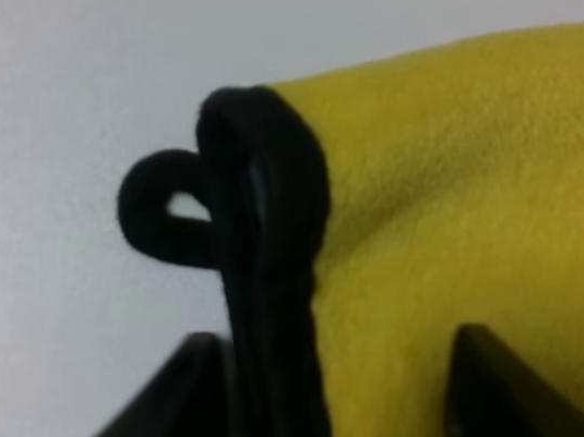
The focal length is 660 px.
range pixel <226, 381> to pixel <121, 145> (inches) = 2
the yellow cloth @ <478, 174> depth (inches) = 5
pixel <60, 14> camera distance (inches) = 5
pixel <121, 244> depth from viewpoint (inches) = 5
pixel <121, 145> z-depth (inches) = 5
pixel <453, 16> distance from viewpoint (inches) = 5
